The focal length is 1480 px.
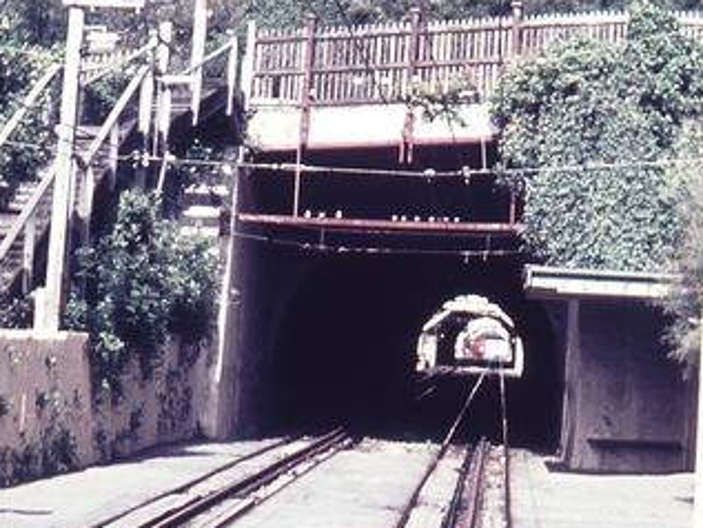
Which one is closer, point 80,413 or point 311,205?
point 80,413

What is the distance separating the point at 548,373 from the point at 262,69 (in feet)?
57.9

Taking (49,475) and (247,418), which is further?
(247,418)

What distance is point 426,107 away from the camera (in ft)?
85.7

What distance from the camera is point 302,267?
32792 millimetres

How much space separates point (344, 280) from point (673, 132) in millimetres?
15398

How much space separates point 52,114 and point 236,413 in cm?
730

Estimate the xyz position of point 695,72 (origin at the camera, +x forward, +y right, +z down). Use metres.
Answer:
(23.92, 5.60, -3.13)

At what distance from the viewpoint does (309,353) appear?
39.7 metres

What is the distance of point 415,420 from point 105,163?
18.1m

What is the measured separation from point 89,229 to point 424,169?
25.2 ft

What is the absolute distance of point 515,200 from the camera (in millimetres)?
26157

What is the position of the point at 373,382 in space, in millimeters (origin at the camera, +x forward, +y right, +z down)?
(46569, 709, 3744)

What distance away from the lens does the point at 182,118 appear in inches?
1017

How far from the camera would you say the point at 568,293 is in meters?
22.3

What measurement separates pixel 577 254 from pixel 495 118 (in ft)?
10.4

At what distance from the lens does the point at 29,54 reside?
974 inches

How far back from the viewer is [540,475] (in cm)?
2399

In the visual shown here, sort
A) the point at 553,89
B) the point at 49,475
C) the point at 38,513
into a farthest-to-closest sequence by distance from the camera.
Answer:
the point at 553,89, the point at 49,475, the point at 38,513

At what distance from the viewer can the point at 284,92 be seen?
1095 inches

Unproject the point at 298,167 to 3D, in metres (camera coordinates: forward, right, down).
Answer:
(26.86, -0.95, -1.74)

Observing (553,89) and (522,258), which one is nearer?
(553,89)

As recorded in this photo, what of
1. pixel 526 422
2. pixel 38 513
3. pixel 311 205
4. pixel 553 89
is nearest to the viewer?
pixel 38 513
